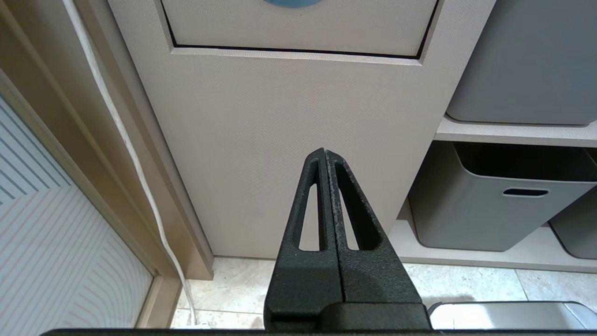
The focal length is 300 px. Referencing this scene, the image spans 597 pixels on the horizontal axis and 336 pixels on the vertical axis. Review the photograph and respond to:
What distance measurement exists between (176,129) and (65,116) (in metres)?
0.135

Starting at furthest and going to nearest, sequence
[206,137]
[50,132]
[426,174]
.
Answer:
[426,174] → [206,137] → [50,132]

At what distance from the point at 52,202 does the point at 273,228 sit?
0.396 meters

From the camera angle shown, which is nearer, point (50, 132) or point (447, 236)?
point (50, 132)

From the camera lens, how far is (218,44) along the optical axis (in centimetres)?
37.9

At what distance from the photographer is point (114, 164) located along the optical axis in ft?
1.473

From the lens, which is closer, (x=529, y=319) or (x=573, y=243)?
(x=529, y=319)

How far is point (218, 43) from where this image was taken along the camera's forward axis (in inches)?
14.89

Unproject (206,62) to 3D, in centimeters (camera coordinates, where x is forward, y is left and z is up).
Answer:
(37.7, 11.3, 13.2)

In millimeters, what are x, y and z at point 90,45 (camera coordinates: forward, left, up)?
(298, 202, 122)

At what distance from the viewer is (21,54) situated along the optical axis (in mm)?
311

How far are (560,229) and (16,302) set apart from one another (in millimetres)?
1102

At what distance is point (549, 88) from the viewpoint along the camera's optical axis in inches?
16.56

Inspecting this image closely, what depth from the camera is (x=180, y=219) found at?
22.41 inches

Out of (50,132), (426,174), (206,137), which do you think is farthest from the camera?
(426,174)

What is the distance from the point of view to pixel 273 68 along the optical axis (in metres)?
0.380

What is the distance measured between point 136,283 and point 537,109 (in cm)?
74.6

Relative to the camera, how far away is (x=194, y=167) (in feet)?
1.727

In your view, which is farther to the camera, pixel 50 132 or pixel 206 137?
pixel 206 137

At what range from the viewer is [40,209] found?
0.370 metres

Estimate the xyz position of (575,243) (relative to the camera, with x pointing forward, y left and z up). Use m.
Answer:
(0.753, -0.690, -0.184)

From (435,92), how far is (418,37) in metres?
0.077

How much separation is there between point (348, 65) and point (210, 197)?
36.5cm
